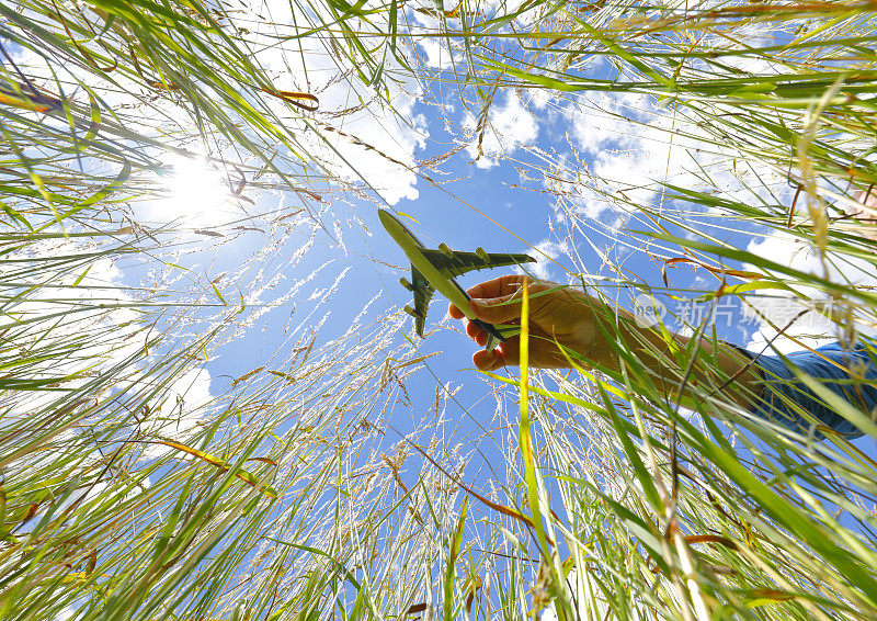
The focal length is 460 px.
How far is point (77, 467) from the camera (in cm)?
46.6
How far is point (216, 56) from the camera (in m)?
0.396
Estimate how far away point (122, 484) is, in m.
0.453
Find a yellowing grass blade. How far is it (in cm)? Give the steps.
Pixel: (221, 466)
Endpoints: (157, 440), (276, 492)
Apparent size = sqrt((276 - 157)^2 + (492 - 440)^2) = 130 px
Physical size ≈ 13.0 cm
Distance = focal length * physical size / apparent size = 460 * 13.0 / 130 = 46.0 cm
